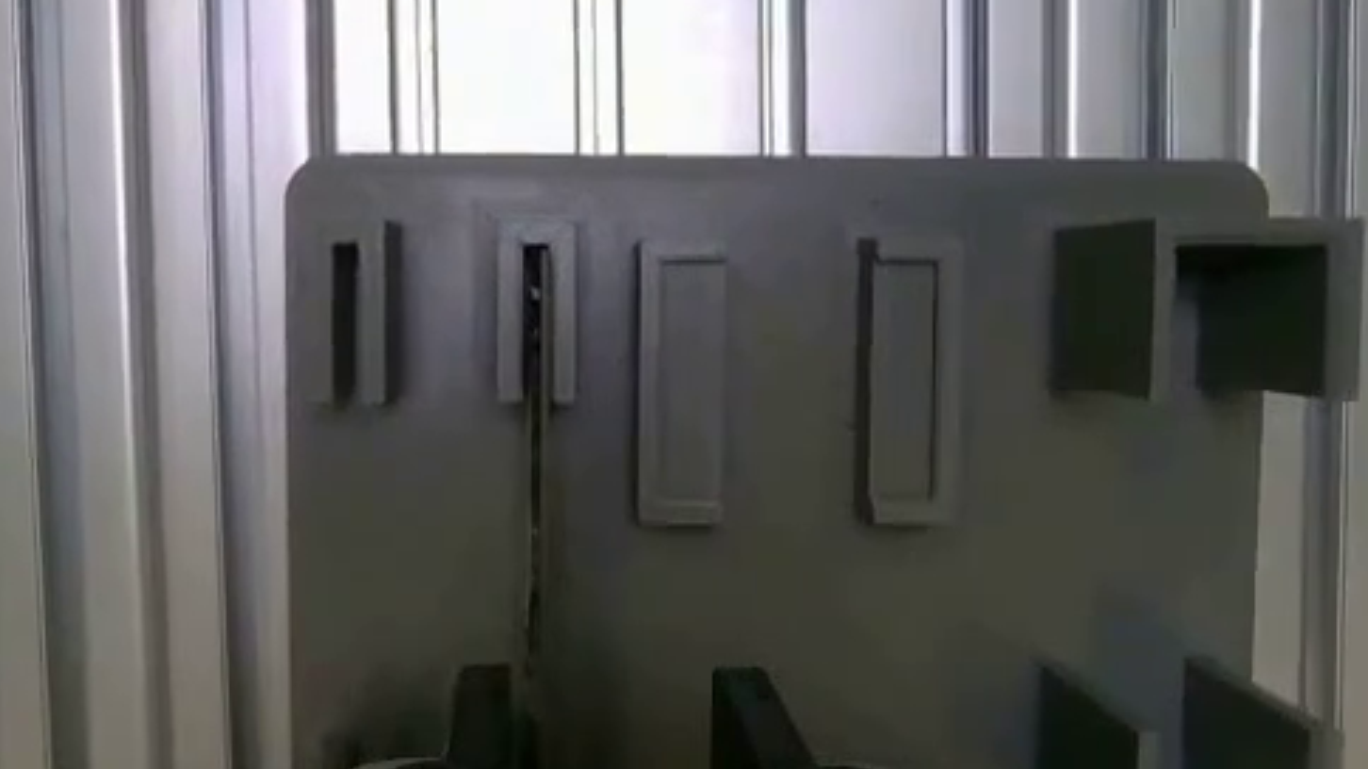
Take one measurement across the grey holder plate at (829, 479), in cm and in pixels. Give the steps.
True size ≈ 20.5 cm
Edge pixels: (292, 578), (1250, 578)
Size in the image = 1250 - 292 = 958 px
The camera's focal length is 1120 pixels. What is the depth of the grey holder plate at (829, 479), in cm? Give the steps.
Depth = focal length · true size / size in the image = 1120 · 20.5 / 958 = 24.0 cm
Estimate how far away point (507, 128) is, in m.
0.238
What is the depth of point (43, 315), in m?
0.241
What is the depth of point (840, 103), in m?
0.238
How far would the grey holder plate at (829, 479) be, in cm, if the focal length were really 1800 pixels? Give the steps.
Depth = focal length · true size / size in the image = 1800 · 20.5 / 958 = 38.5 cm
